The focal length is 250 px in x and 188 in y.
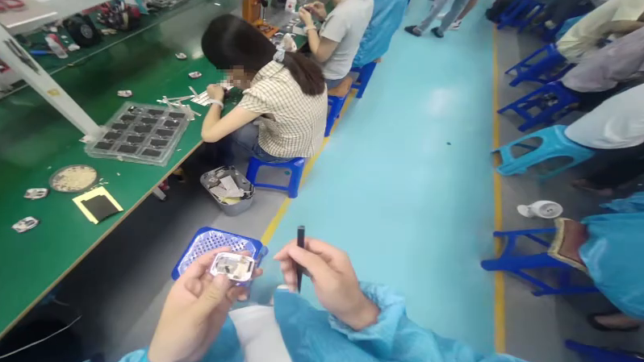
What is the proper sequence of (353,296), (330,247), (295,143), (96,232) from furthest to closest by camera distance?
(295,143) > (96,232) > (330,247) > (353,296)

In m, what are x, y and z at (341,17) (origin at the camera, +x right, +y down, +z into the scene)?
(0.075, -0.938, 1.113)

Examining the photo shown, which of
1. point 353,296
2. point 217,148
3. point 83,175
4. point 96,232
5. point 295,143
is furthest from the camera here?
point 217,148

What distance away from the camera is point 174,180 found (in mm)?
1389

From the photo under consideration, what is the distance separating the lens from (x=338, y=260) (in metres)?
0.290

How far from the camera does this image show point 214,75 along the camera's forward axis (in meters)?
0.987

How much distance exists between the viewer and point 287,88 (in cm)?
74.3

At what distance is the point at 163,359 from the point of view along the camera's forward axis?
214 millimetres

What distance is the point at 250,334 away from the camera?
32.8 centimetres

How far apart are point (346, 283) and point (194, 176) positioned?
1374 mm

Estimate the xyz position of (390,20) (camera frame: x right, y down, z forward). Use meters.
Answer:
(0.397, -1.291, 1.615)

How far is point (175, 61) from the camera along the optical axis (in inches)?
41.73

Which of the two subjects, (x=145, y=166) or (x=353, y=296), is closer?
(x=353, y=296)

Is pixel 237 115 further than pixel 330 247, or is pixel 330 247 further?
pixel 237 115

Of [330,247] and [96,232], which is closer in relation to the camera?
[330,247]

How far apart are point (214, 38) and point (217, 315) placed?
85.4cm

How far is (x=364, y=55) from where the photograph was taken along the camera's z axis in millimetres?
1898

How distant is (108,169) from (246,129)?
0.598 m

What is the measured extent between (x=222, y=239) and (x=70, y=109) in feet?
2.354

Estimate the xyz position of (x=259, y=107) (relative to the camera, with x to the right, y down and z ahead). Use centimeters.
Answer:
(-19.3, -29.9, 74.0)

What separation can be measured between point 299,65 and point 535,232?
78.52 inches

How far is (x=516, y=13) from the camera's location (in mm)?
3660

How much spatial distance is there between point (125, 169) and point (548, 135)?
8.144 feet
